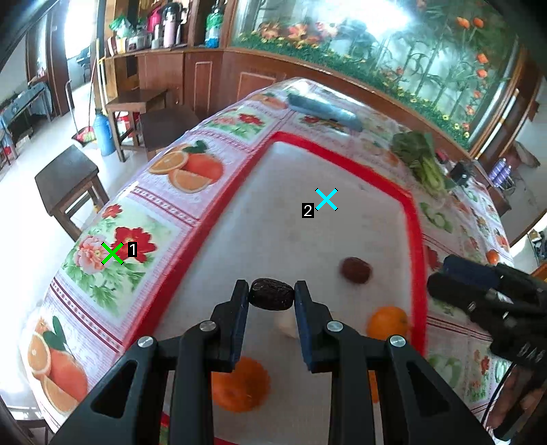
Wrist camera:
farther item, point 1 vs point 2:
Point 2.
